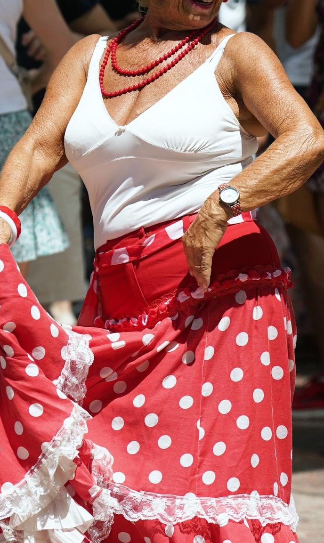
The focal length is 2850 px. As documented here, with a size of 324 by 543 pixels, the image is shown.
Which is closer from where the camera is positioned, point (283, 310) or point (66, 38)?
point (283, 310)

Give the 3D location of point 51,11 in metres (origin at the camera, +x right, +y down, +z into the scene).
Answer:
(-0.40, -0.94, 10.26)

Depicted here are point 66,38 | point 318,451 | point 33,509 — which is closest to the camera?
point 33,509

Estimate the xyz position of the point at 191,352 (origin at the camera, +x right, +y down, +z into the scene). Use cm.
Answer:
(7, 19, 660)

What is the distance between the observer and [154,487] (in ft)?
21.3

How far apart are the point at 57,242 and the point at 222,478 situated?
396cm

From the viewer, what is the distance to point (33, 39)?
10795 millimetres

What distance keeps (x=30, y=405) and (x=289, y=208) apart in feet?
21.3

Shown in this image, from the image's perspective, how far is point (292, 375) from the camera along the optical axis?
697 cm

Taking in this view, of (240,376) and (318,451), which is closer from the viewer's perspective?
(240,376)

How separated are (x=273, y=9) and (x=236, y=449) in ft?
24.6

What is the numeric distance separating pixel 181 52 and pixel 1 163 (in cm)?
308

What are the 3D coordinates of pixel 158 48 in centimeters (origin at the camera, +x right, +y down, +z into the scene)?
(-1, -55, 701)

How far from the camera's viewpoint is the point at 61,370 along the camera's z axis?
6.44 metres

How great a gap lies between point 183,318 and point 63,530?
2.25 feet

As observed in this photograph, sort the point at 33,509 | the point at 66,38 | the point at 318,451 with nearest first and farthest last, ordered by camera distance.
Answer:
the point at 33,509
the point at 66,38
the point at 318,451

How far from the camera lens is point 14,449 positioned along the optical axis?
6.28m

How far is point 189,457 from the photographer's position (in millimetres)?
6486

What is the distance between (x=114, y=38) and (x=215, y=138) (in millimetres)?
660

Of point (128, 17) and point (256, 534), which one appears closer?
point (256, 534)

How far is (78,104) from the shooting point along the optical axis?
703 cm

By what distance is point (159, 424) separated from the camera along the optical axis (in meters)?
6.54

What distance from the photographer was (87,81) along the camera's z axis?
7081mm
